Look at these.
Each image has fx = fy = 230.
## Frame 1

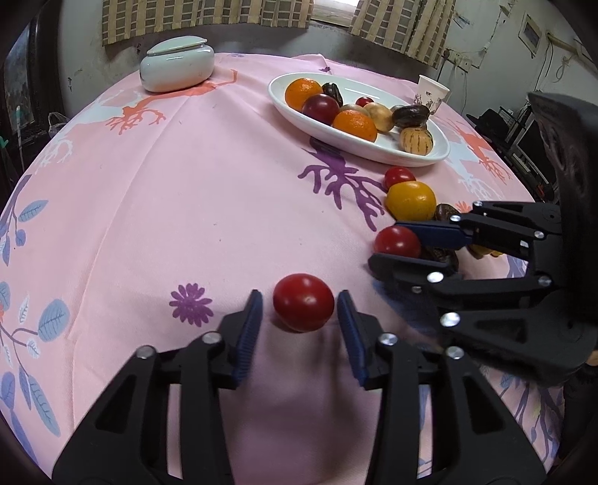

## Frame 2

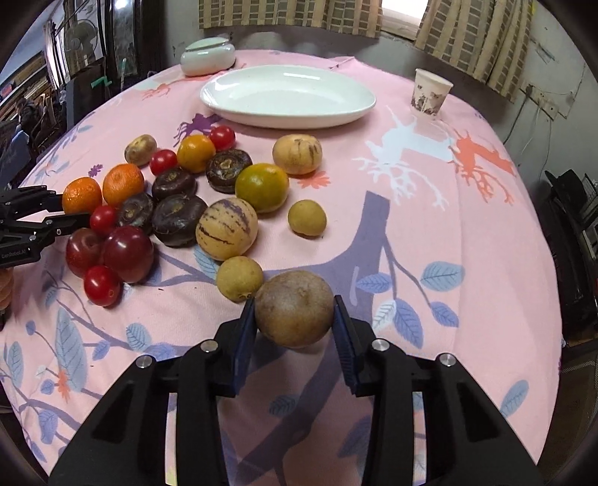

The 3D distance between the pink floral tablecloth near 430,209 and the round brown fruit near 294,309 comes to 17 centimetres.
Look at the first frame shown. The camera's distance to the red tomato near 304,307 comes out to 11 centimetres.
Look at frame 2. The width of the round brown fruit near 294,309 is 4 centimetres.
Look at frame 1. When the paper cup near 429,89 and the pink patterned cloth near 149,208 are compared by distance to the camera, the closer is the pink patterned cloth.
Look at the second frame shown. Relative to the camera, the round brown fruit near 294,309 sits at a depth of 10 centimetres.
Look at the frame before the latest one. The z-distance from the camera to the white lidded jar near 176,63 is 24 centimetres.
